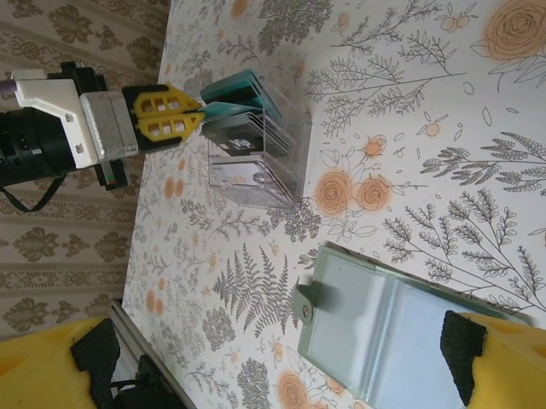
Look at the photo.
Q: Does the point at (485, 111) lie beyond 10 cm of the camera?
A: Yes
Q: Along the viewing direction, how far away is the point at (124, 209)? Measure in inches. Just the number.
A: 28.8
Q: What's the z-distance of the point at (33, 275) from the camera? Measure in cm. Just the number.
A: 64.0
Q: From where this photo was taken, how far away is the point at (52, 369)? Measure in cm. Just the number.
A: 6.8
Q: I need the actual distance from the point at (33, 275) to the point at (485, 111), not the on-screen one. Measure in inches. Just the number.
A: 30.2
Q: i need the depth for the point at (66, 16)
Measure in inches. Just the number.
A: 24.2
